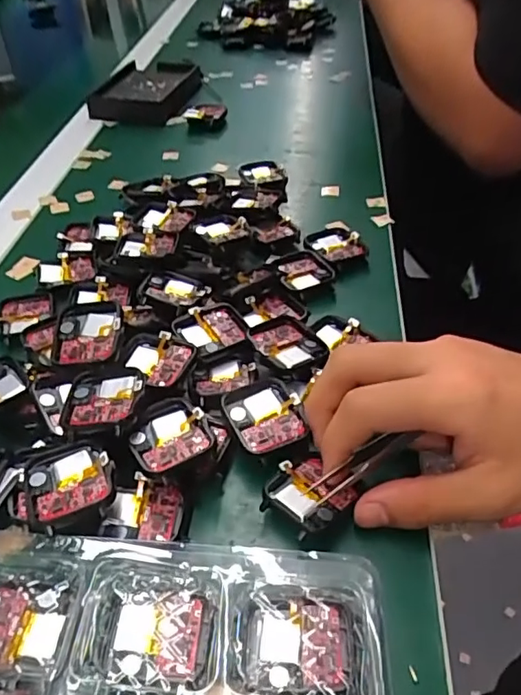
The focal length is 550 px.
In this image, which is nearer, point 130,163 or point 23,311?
point 23,311

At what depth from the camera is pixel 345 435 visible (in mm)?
235

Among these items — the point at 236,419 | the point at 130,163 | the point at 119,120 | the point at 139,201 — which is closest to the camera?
the point at 236,419

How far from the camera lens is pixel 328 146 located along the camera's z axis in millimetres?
607

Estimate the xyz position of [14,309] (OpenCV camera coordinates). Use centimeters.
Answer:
(-16.4, -2.4, 37.0)

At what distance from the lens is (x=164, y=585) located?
8.30 inches

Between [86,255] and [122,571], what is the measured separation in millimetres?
262

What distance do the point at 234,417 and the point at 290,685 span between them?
0.416ft

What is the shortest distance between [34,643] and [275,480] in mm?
121

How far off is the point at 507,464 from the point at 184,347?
0.170 metres

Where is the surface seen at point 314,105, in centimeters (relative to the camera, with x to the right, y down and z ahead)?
(6.2, -27.5, 67.6)

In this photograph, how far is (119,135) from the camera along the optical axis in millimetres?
605

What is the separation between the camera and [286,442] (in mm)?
266

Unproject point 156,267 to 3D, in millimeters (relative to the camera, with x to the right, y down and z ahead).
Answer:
(-70, -52, 375)

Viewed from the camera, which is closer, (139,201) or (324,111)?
(139,201)

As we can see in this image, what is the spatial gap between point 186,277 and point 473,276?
1.414ft

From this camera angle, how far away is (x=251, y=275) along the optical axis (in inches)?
15.26

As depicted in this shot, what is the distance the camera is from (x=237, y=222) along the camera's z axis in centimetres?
40.7

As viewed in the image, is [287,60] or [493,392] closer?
[493,392]

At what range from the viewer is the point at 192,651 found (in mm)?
198

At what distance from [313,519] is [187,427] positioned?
0.074 metres

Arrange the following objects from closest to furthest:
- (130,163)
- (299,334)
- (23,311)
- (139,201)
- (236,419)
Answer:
1. (236,419)
2. (299,334)
3. (23,311)
4. (139,201)
5. (130,163)

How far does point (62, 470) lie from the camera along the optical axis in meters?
0.244
